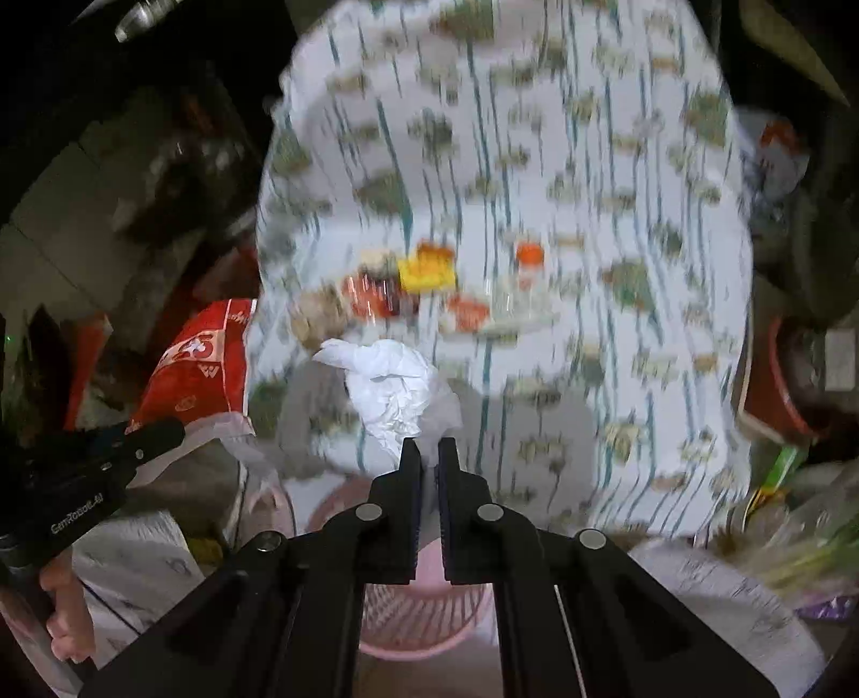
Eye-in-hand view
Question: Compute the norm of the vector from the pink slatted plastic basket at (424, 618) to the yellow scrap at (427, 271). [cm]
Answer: 48.0

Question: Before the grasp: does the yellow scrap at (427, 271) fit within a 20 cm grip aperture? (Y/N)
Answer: Y

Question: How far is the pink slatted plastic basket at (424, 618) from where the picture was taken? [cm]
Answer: 38.4

